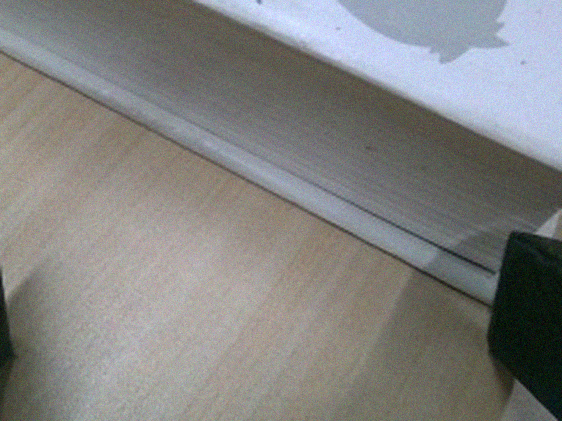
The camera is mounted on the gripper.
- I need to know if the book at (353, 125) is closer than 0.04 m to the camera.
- nope
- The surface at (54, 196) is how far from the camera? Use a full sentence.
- As far as I can tell, the surface at (54, 196) is 0.104 m from the camera.
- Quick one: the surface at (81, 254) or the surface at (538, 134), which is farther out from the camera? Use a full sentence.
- Seen from the camera, of the surface at (538, 134) and the surface at (81, 254) the further one is the surface at (81, 254).
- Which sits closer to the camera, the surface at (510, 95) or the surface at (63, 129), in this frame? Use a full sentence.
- Of the surface at (510, 95) and the surface at (63, 129), the lower depth value goes to the surface at (510, 95).
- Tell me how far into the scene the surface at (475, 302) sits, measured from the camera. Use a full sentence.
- Along the camera's viewing axis, the surface at (475, 302) is 0.108 m out.
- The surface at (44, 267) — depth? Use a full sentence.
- In camera coordinates, the surface at (44, 267) has a depth of 0.096 m.
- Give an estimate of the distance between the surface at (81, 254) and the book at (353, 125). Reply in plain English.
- Straight-line distance, the surface at (81, 254) to the book at (353, 125): 0.059 m.
